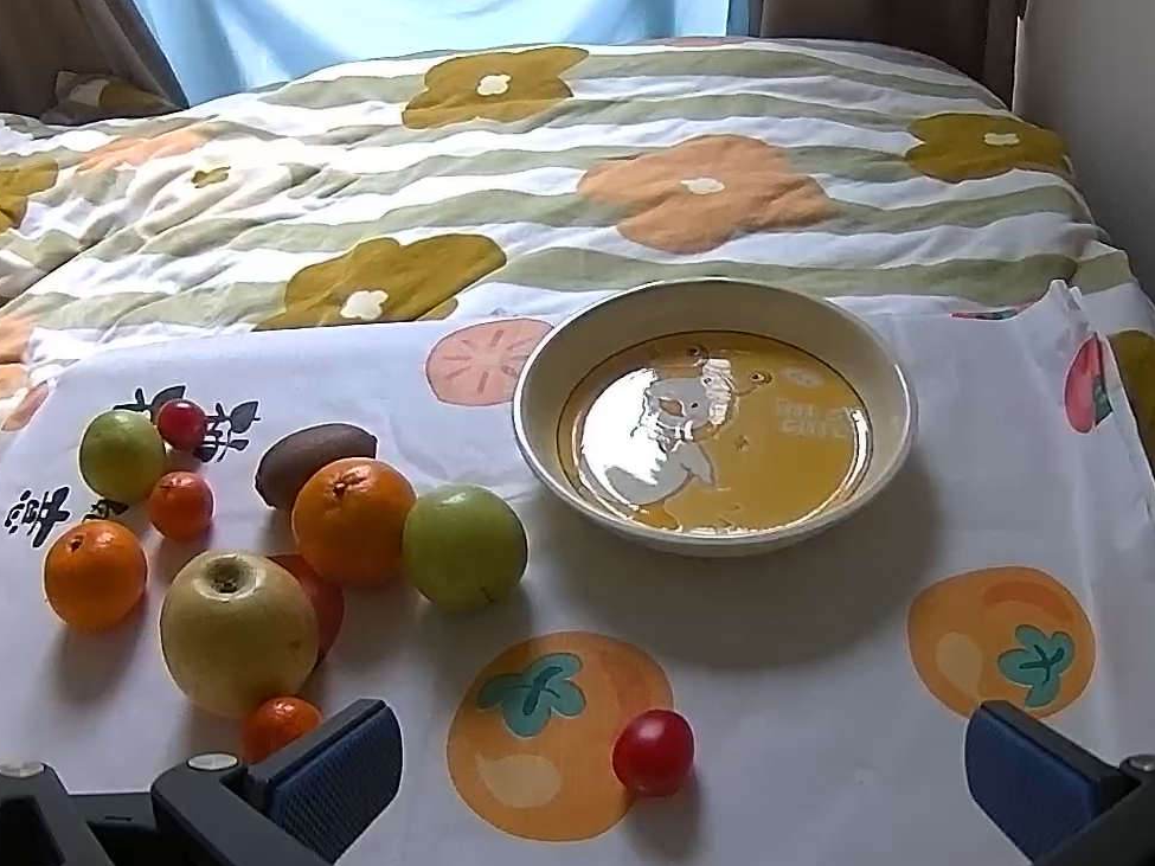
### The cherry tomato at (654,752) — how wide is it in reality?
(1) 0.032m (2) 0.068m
1

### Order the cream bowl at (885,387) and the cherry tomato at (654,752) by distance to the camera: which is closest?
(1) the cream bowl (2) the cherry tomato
2

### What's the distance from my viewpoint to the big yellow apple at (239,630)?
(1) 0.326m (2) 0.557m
1

